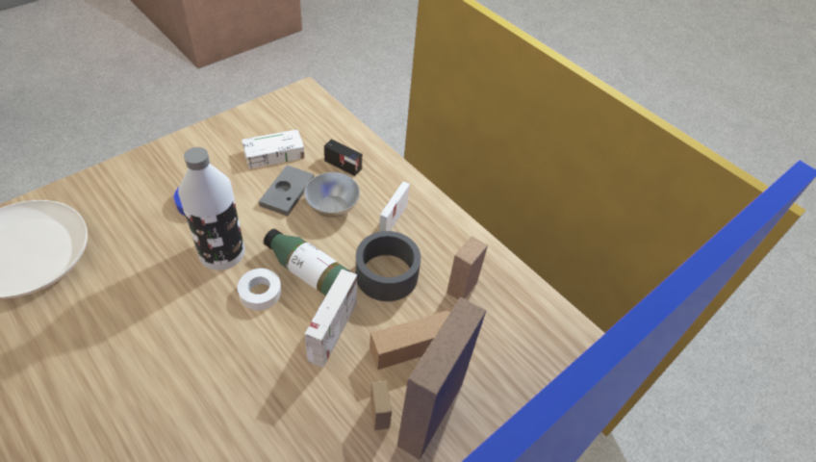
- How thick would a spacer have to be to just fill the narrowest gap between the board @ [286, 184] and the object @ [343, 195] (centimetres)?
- ~2.0 centimeters.
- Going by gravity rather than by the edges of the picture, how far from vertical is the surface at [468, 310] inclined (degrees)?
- ~90 deg.
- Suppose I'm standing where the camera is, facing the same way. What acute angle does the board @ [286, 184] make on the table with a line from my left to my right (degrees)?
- ~69 deg.
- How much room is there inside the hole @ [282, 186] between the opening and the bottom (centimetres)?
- ~1.2 centimeters.
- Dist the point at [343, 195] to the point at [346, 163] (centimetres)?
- ~6.3 centimeters.
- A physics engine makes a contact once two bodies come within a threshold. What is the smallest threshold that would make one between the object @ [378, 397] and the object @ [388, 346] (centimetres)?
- ~4.0 centimeters.
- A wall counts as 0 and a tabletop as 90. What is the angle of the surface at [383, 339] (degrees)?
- ~90 deg.
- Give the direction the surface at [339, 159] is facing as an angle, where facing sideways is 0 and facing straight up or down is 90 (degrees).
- ~1 deg.
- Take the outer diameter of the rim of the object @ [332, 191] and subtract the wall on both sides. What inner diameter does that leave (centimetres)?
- ~8.6 centimeters.
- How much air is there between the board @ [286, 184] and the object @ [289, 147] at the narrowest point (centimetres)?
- ~1.9 centimeters.
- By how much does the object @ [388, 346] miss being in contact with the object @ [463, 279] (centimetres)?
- ~4.0 centimeters.
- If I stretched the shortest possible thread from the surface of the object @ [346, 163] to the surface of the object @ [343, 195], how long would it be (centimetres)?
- ~3.6 centimeters.
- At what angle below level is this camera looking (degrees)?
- ~50 deg.
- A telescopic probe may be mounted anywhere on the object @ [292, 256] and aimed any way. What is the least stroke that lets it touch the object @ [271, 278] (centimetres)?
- ~1.7 centimeters.
